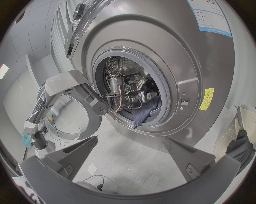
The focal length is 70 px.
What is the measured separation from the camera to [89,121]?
385 mm

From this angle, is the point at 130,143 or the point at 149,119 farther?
the point at 130,143

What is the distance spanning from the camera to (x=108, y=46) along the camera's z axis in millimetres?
146

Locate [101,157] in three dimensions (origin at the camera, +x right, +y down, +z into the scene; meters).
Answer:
(-0.239, 0.508, 0.495)

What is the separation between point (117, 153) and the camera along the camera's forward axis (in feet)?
1.651

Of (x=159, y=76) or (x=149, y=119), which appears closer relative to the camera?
(x=159, y=76)

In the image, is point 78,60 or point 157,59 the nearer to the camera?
point 157,59

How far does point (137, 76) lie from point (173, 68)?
0.406 meters

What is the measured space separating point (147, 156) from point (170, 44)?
0.600 metres

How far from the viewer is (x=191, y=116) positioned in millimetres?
133

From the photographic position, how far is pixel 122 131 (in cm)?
52.0

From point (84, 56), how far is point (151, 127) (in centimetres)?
38.9

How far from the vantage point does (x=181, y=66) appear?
0.308ft

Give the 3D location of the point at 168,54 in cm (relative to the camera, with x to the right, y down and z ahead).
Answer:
(7.0, -8.2, 9.5)

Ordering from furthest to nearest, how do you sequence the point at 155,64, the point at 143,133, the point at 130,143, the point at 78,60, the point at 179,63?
the point at 130,143
the point at 143,133
the point at 78,60
the point at 155,64
the point at 179,63

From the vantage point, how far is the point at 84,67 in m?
0.261

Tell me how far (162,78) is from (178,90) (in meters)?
0.044

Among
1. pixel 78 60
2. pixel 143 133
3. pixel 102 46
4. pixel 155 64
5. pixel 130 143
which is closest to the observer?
pixel 155 64

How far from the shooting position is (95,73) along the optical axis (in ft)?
0.808

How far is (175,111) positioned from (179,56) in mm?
131

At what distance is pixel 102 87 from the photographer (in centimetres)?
33.6

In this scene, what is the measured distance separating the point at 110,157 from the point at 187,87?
0.685 metres

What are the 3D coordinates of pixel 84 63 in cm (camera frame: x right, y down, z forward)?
(-18.6, -16.6, 24.1)
